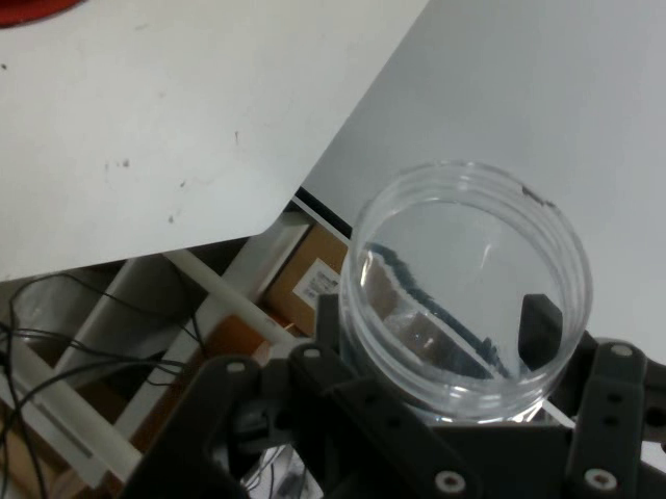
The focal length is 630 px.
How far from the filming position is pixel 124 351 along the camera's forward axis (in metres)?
1.668

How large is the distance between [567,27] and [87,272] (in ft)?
3.981

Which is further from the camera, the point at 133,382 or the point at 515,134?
the point at 133,382

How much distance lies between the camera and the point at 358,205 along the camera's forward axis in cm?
125.1

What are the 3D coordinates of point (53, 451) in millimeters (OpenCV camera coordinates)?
(-684, 496, 1549)

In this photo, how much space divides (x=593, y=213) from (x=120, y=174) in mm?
824

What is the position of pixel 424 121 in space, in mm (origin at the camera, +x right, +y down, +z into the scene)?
(166, -237, 1166)

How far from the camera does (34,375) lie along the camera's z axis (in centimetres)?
85.6

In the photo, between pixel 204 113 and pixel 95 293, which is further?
pixel 95 293

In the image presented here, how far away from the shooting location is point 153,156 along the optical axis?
1.669 ft

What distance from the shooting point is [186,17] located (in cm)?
42.6

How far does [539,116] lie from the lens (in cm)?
105.2

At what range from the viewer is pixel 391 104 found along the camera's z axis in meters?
1.191

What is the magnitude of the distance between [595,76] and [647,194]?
0.206 meters

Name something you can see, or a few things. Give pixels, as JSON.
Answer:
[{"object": "jar", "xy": [465, 288]}]

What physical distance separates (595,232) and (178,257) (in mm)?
785

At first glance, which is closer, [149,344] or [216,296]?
[216,296]

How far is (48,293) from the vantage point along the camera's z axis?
1.516 meters
